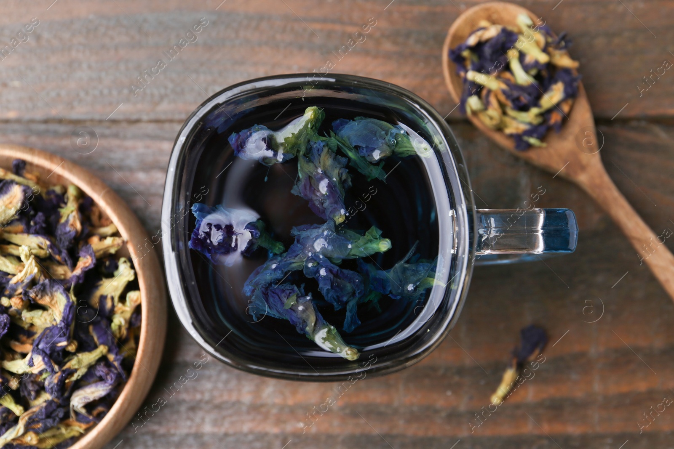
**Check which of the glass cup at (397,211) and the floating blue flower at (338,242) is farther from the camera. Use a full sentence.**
Out of the glass cup at (397,211) and the floating blue flower at (338,242), the one further from the camera is the glass cup.

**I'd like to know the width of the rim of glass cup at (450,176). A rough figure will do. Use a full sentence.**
The rim of glass cup at (450,176) is roughly 3 inches across.

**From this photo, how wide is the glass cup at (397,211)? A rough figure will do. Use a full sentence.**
Measured across, the glass cup at (397,211) comes to 3 inches.

